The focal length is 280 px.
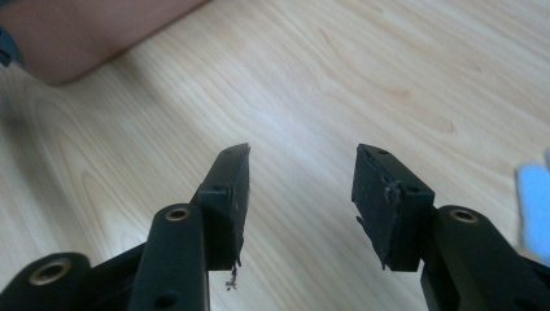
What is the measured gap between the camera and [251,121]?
21.7 cm

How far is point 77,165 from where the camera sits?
0.681 ft

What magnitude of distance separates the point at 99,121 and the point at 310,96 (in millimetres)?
169

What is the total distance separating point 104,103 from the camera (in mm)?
230

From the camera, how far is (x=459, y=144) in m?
0.201

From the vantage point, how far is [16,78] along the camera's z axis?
244mm

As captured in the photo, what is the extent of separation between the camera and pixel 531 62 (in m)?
0.229

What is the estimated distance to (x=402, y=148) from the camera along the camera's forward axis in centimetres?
20.2

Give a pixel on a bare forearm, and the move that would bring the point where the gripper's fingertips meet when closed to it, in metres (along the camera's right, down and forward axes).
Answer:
(97, 33), offset (-0.150, -0.104, 0.111)

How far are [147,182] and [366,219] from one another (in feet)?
0.531

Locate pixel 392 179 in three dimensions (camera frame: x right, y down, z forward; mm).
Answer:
(33, 7, 78)

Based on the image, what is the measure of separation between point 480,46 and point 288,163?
197 millimetres

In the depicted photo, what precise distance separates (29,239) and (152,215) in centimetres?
8.3

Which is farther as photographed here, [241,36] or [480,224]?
[241,36]

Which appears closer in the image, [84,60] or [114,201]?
[114,201]

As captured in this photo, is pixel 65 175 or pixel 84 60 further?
pixel 84 60

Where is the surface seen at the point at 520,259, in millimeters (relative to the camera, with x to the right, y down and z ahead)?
(48, 21, 55)

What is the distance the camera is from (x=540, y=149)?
19.7 centimetres
